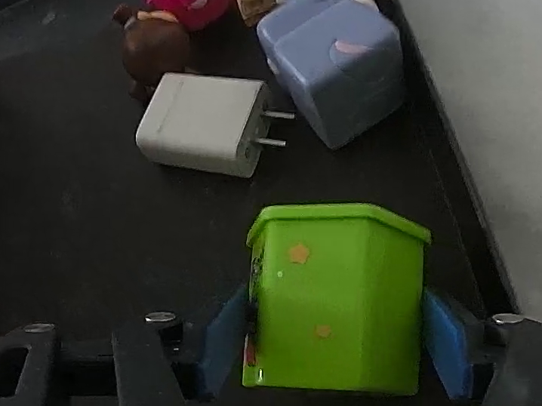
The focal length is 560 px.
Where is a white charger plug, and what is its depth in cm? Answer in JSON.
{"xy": [199, 121], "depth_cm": 19.7}
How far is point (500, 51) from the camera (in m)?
0.204
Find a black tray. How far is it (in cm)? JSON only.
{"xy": [65, 227], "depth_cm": 20.6}
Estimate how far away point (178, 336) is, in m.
0.094
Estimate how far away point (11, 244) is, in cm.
20.7
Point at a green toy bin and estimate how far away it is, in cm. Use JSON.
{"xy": [338, 275], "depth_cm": 11.5}
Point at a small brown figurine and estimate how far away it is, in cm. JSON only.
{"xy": [153, 36], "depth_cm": 21.5}
